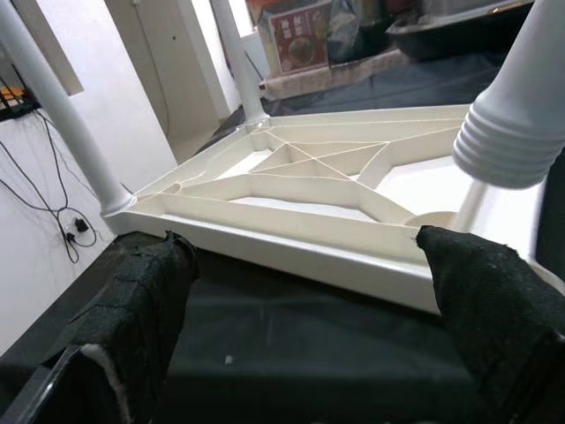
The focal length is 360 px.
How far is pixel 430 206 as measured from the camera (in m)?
0.282

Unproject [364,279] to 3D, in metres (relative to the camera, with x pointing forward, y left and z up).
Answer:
(0.220, -0.048, -0.042)

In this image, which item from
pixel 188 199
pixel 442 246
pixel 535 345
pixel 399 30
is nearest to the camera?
pixel 535 345

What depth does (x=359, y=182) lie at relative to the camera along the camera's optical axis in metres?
0.318

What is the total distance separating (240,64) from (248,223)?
0.308 metres

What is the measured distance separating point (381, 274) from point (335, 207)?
124 mm

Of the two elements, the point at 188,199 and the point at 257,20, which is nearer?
the point at 188,199

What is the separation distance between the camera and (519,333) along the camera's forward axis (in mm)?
64

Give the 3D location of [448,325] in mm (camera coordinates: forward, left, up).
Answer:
(89, -41, -29)

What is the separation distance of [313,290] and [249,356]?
65mm

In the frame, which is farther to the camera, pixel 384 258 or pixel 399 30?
pixel 399 30

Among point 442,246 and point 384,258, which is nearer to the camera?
point 442,246

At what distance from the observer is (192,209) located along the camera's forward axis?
389 mm

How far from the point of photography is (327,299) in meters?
0.246

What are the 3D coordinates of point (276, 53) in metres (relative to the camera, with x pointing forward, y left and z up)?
(1.080, 0.030, 0.479)

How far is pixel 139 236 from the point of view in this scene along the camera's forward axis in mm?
397

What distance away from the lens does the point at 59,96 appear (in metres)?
0.344

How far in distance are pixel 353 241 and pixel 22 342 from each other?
284mm

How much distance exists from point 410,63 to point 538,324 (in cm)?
90.4

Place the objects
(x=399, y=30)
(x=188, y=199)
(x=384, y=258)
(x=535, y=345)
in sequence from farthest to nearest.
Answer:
(x=399, y=30) → (x=188, y=199) → (x=384, y=258) → (x=535, y=345)

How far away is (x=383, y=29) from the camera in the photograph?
97.5cm

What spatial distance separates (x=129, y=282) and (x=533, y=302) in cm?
7.6

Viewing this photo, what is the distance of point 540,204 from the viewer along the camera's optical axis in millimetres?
223
